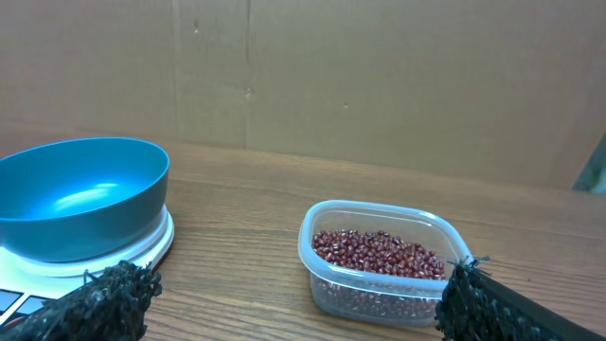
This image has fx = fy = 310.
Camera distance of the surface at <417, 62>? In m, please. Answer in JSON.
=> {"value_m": 0.531}
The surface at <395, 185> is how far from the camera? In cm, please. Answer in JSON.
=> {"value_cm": 54.3}
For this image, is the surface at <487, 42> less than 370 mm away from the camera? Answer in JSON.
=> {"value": false}
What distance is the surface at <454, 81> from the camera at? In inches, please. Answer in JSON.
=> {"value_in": 21.1}
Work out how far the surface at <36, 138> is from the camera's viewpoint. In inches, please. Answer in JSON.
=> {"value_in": 23.8}
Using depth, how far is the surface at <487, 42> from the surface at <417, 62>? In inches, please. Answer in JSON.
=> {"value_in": 4.4}
